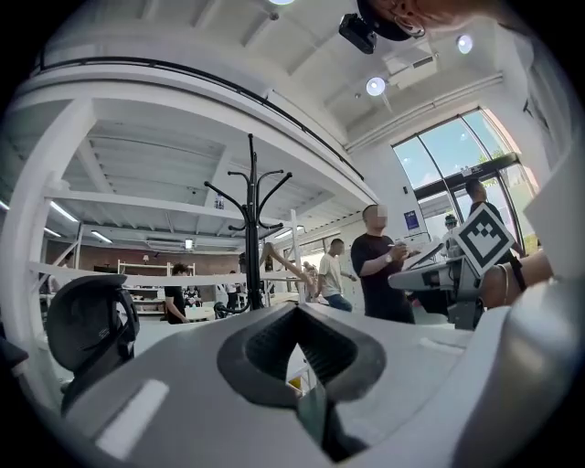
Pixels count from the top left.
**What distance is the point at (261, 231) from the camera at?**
1.36 m.

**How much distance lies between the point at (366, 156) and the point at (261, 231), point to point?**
4.27 m.

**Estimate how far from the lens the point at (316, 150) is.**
1.62 m.

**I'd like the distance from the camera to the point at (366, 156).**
3.74 m.

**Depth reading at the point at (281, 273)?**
0.98 m.

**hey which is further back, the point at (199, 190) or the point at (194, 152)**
The point at (199, 190).

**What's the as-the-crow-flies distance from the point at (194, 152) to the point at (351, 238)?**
4.13 m.

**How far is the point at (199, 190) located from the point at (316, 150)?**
1.96 m.

